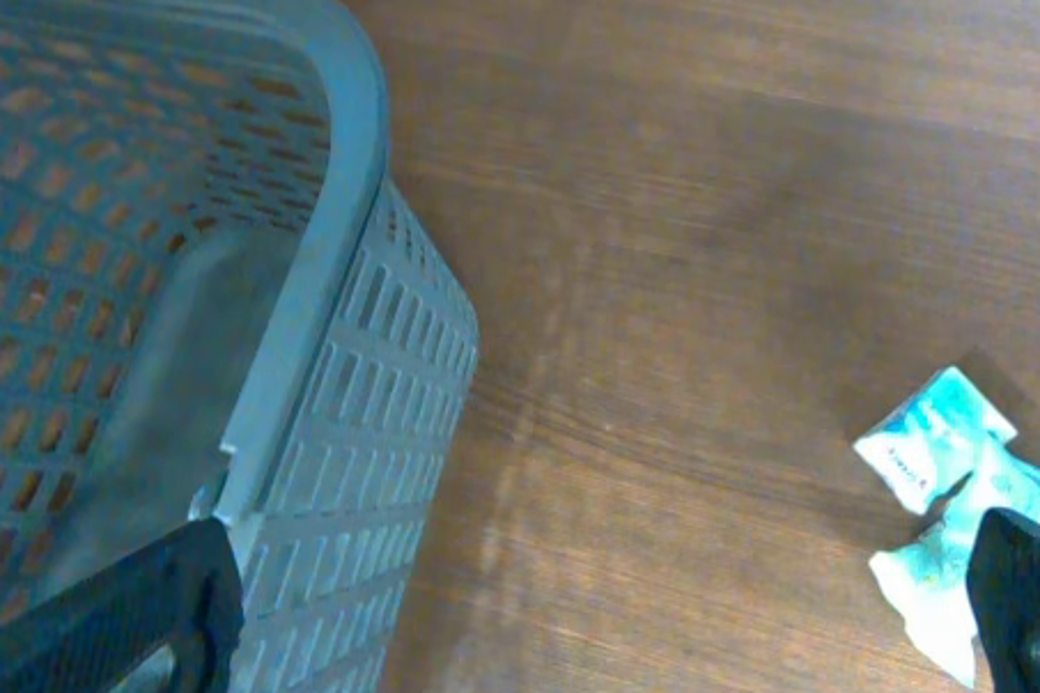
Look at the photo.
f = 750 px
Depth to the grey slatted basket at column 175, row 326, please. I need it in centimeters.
Maybe 52.8 centimeters.
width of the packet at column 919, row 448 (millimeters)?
Close to 50 millimeters.
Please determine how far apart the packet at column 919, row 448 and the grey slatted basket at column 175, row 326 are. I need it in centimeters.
Just about 49.9 centimeters.
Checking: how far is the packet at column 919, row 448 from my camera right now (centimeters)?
About 41.8 centimeters from the camera.
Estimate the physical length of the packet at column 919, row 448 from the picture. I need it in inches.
Maybe 2.9 inches.
